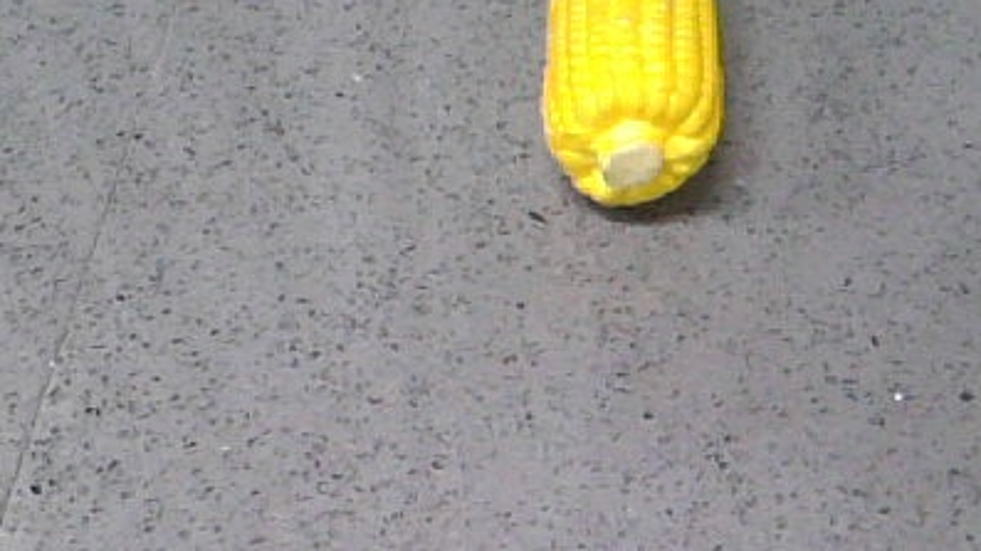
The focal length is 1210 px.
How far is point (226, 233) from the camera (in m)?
0.345
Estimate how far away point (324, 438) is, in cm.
30.5
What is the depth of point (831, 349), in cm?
32.4
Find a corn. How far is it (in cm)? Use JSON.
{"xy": [636, 90], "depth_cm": 31.7}
